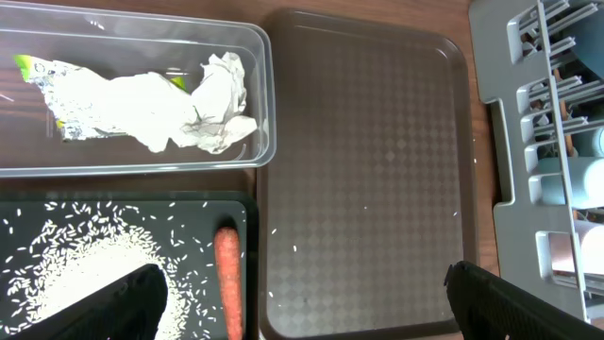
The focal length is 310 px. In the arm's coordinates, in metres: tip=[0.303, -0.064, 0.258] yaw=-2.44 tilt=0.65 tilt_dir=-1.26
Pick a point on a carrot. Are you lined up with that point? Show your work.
Carrot: pixel (225, 239)
Going straight down, the gripper lands at: (237, 231)
Offset right in the image ≈ -0.014 m
Offset up in the image ≈ -0.008 m
Image right, in the arm's axes = (cos(yaw), sin(yaw)) = (cos(-2.44), sin(-2.44)) = (-0.764, -0.645)
Image up, in the arm's axes = (-sin(yaw), cos(yaw)) = (0.645, -0.764)
Move = offset right · image right + offset up · image up = -0.014 · (-0.764, -0.645) + (-0.008) · (0.645, -0.764) = (0.006, 0.015) m
Target = tip + move = (0.303, -0.064) + (0.006, 0.015) = (0.309, -0.049) m
Distance to move = √(0.006² + 0.015²) = 0.016 m
Lined up (within 0.02 m)? 0.016 < 0.02, so yes
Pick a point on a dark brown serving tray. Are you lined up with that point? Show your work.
Dark brown serving tray: pixel (368, 193)
Going straight down, the gripper lands at: (237, 231)
Offset right in the image ≈ 0.166 m
Offset up in the image ≈ 0.047 m
Image right, in the arm's axes = (cos(yaw), sin(yaw)) = (cos(-2.44), sin(-2.44)) = (-0.764, -0.645)
Image up, in the arm's axes = (-sin(yaw), cos(yaw)) = (0.645, -0.764)
Move = offset right · image right + offset up · image up = 0.166 · (-0.764, -0.645) + 0.047 · (0.645, -0.764) = (-0.097, -0.143) m
Target = tip + move = (0.303, -0.064) + (-0.097, -0.143) = (0.206, -0.207) m
Distance to move = √((-0.097)² + (-0.143)²) = 0.173 m
Lined up (within 0.02 m)? 0.173 ≥ 0.02, so no
